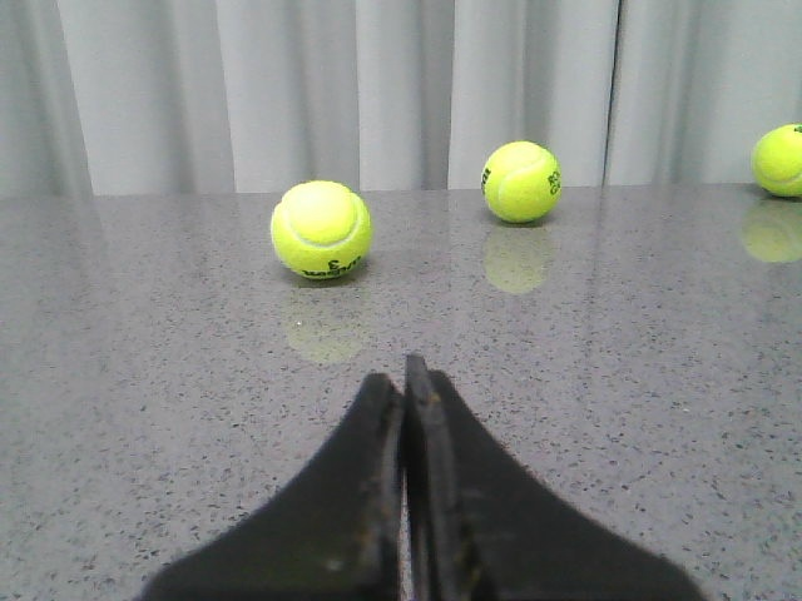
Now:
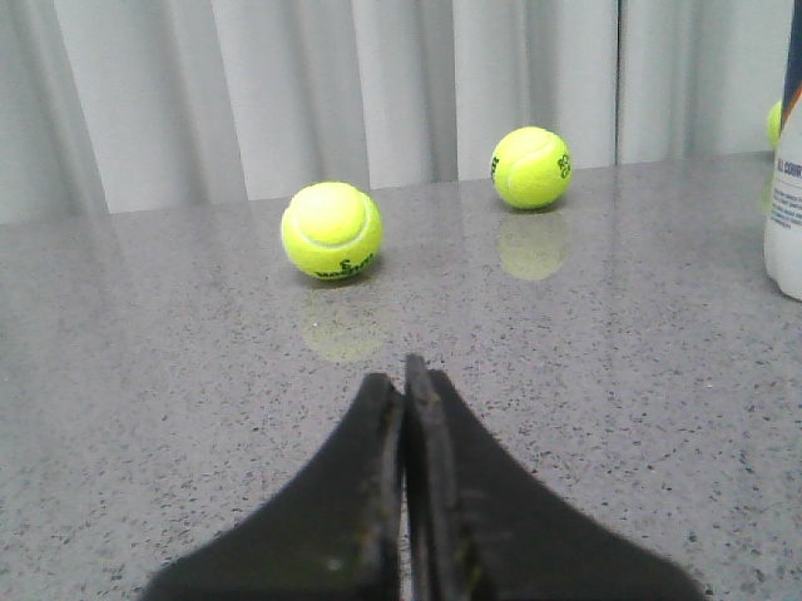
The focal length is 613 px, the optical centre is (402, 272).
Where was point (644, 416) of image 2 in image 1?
[621, 436]
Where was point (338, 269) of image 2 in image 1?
[326, 269]
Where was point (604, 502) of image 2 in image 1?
hidden
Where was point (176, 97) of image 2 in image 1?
[170, 83]
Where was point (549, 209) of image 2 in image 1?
[536, 224]
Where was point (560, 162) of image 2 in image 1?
[550, 178]
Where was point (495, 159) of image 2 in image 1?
[487, 171]
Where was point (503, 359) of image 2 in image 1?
[485, 371]
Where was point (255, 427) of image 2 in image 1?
[234, 423]
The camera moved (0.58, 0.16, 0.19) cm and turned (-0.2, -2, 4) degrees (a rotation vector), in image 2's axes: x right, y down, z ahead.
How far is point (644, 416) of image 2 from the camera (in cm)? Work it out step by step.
Same point in image 1: (621, 436)
Lens distortion: small
Without the rotation = (621, 436) rotated by (0.2, 2, -4) degrees = (656, 419)
Parallax in x = 656 - 644 = 12 px
Pixels from centre = 656 - 402 = 254 px
Depth = (focal length * move right - pixels from centre * move ahead) / parallax = (613 * 0.58 - 254 * 0.19) / 12 = (355.54 - 48.26) / 12 = 307.28 / 12 = 25.6 cm
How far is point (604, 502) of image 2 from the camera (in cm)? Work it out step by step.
Same point in image 1: hidden, so can't triangulate
Depth by eye: about 21.3 cm
